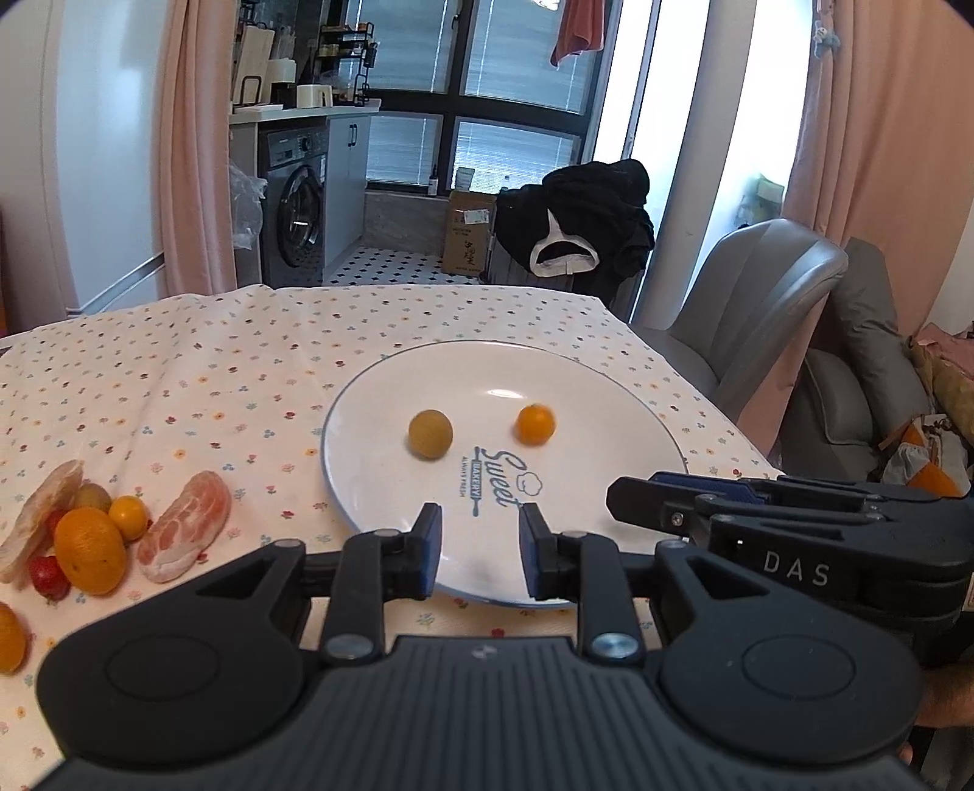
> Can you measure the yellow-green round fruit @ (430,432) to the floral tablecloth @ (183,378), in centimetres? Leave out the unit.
20.3
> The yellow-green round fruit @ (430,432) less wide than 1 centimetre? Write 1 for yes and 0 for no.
0
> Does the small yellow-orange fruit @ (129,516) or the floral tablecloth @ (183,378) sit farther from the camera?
floral tablecloth
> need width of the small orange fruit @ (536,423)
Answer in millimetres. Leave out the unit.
27
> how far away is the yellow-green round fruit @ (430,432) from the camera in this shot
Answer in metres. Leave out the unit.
0.258
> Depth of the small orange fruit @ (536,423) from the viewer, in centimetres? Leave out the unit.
28.4
